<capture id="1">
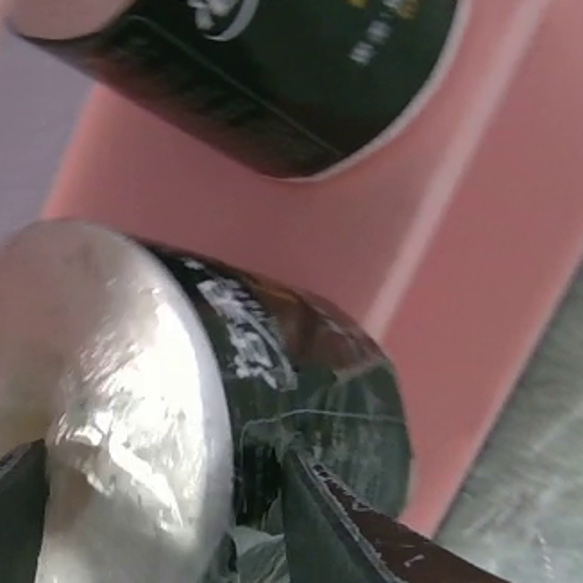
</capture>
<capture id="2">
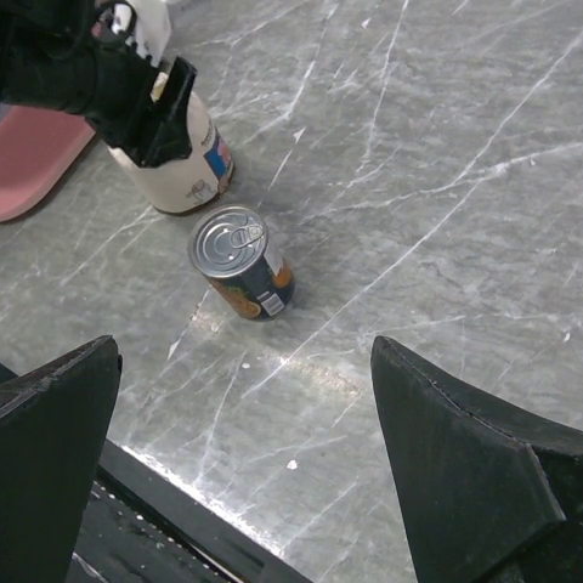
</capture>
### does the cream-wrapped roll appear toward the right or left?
Left.

